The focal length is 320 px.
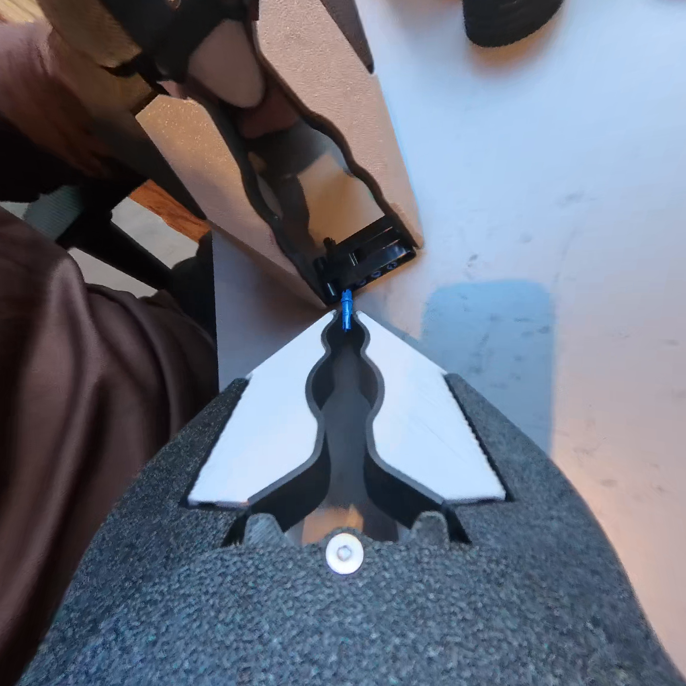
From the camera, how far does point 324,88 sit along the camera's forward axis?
0.380 ft

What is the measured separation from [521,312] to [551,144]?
0.07m

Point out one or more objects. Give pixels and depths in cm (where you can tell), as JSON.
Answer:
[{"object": "black assembly", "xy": [367, 263], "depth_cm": 15.3}, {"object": "small blue pin", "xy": [345, 309]}]

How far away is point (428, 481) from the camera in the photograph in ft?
0.22

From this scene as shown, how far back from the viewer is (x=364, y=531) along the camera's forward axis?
0.13 metres

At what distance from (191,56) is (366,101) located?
0.07 metres

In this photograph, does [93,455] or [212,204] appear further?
[93,455]

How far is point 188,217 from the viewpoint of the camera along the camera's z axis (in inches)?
34.61

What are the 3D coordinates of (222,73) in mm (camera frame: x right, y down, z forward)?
(-50, -110, 135)

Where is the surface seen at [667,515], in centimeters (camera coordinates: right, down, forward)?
(9.8, 5.2, 9.5)

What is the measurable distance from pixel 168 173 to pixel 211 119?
2.6cm

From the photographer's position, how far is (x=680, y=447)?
0.319 ft

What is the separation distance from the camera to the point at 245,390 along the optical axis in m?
0.09

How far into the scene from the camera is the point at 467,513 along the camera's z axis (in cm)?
6.1

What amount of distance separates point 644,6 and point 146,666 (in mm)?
244

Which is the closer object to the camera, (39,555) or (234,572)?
(234,572)

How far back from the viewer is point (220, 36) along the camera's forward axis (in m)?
0.12

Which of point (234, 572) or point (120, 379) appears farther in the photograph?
point (120, 379)
